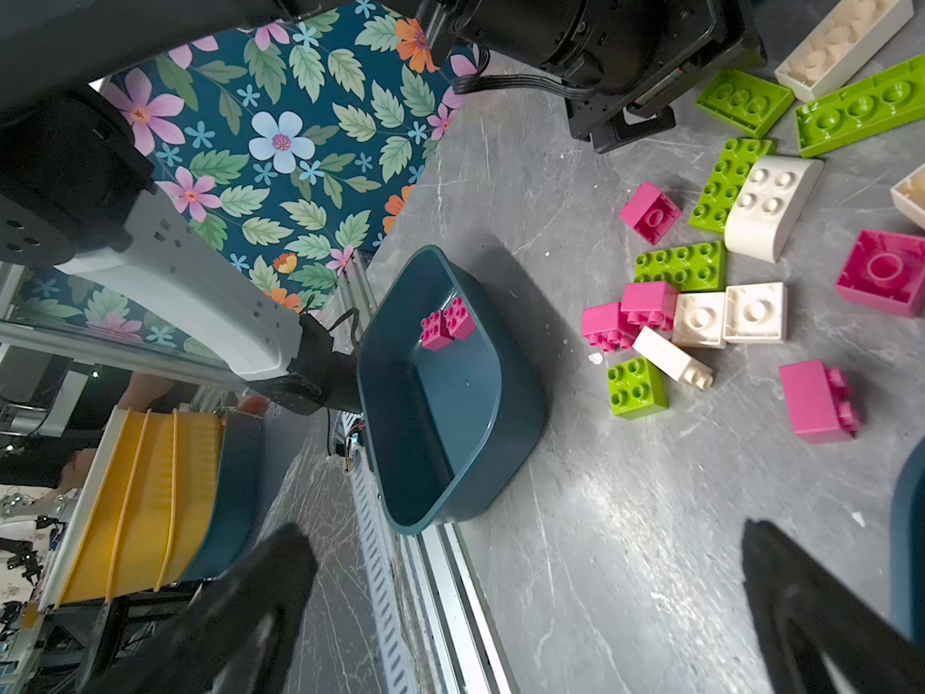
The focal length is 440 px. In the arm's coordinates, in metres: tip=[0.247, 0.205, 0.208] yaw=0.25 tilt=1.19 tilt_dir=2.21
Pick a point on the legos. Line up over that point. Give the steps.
Legos: at (679, 266)
Spot straight below the gripper: (787, 566)
Offset right in the image ≈ -0.013 m
Offset up in the image ≈ 0.170 m
Image right, in the arm's axes = (cos(yaw), sin(yaw)) = (cos(0.25), sin(0.25)) = (0.969, 0.247)
Image up, in the arm's axes = (-sin(yaw), cos(yaw)) = (-0.247, 0.969)
Move = offset right × image right + offset up × image up = -0.013 × (0.969, 0.247) + 0.170 × (-0.247, 0.969) = (-0.055, 0.162) m
New position = tip + move = (0.247, 0.205) + (-0.055, 0.162) = (0.192, 0.367) m
Distance to move = √((-0.055)² + 0.162²) = 0.171 m
Lined up before the move (within 0.02 m)? 0.171 ≥ 0.02, so no
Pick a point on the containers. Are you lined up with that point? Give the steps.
Containers: at (518, 424)
Spot straight below the gripper: (787, 566)
Offset right in the image ≈ -0.148 m
Offset up in the image ≈ 0.090 m
Image right, in the arm's axes = (cos(yaw), sin(yaw)) = (cos(0.25), sin(0.25)) = (0.969, 0.247)
Image up, in the arm's axes = (-sin(yaw), cos(yaw)) = (-0.247, 0.969)
Move = offset right × image right + offset up × image up = -0.148 × (0.969, 0.247) + 0.090 × (-0.247, 0.969) = (-0.166, 0.051) m
New position = tip + move = (0.247, 0.205) + (-0.166, 0.051) = (0.081, 0.256) m
Distance to move = √((-0.166)² + 0.051²) = 0.174 m
Lined up (within 0.02 m)? 0.174 ≥ 0.02, so no
